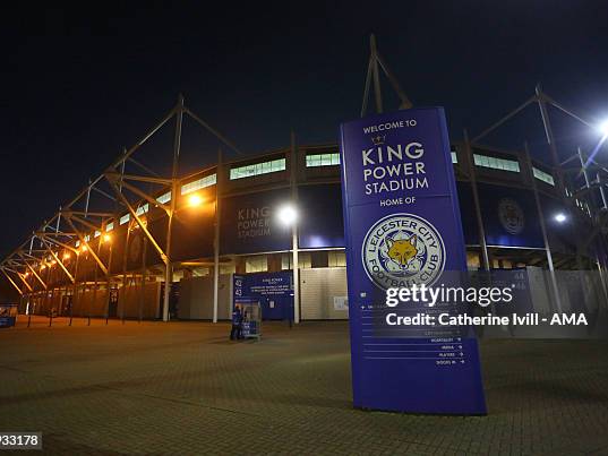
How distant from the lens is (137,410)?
5.42m

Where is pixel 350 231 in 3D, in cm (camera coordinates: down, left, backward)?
(6, -79, -560)

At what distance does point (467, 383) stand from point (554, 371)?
15.4 ft

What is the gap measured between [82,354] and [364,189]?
40.9 ft

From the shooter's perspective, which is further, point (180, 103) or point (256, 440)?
point (180, 103)

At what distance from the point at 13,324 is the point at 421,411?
1474 inches

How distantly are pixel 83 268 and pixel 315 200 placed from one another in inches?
2014

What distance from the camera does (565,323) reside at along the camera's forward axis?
2192cm

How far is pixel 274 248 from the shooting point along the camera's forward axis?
29.8 meters

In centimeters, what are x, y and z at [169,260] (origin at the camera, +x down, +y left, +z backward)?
(353, 1448, -3585)

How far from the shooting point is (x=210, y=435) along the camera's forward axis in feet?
14.1

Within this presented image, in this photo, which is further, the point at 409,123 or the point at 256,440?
the point at 409,123

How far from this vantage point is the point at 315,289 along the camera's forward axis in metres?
30.0

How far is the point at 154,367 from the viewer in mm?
9514

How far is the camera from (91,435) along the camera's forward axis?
4379 millimetres

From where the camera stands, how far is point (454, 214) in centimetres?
513

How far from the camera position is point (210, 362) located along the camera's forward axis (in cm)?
1026

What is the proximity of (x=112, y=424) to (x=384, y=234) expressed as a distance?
487cm

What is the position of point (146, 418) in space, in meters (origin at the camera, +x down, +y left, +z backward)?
(2.86, 2.36, -5.01)

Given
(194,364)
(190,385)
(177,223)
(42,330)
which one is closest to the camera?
(190,385)

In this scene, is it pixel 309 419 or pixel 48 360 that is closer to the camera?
pixel 309 419

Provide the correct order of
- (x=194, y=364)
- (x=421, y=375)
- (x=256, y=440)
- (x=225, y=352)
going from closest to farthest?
(x=256, y=440)
(x=421, y=375)
(x=194, y=364)
(x=225, y=352)

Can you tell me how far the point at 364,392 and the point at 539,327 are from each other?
859 inches
